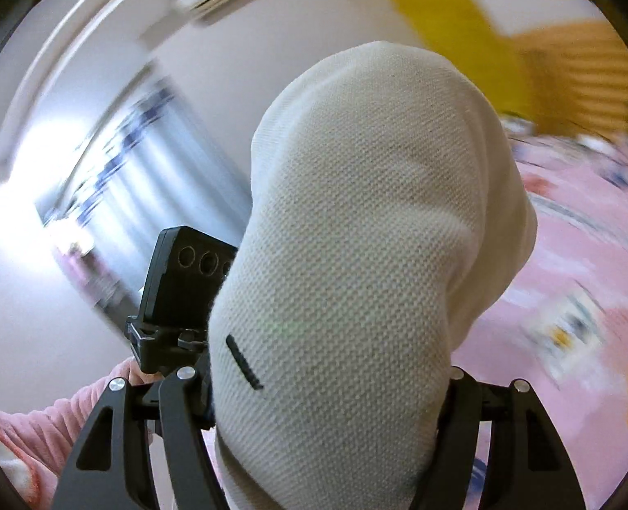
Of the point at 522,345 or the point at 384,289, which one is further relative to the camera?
the point at 522,345

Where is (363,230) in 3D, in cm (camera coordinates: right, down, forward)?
(1.4, -0.7, 7.1)

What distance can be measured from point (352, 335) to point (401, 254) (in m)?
0.026

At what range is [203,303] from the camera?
0.186 meters

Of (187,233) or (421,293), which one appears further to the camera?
(187,233)

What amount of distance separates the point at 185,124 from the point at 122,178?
728 millimetres

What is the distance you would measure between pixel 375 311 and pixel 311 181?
45mm

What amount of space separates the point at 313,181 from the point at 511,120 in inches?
54.91

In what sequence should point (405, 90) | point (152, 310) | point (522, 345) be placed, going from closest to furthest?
point (405, 90) < point (152, 310) < point (522, 345)

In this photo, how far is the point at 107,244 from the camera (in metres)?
1.739

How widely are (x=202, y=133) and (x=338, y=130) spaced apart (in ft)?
6.273

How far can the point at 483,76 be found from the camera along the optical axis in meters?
0.917

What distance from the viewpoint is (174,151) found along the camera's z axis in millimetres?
1602

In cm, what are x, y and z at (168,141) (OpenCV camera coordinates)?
(-113.4, -88.6, 155.7)

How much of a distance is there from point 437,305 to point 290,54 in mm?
1587

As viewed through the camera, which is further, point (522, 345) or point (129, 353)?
point (129, 353)

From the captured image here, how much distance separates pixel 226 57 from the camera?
1052 mm

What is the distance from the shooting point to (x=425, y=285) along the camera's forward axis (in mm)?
65

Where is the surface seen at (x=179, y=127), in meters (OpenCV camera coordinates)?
(-1.029, -0.978, 1.530)

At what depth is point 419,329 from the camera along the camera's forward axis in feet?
0.204

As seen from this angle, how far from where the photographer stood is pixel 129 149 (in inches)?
58.93

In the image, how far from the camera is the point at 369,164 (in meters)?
0.077

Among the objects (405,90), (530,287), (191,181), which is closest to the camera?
(405,90)
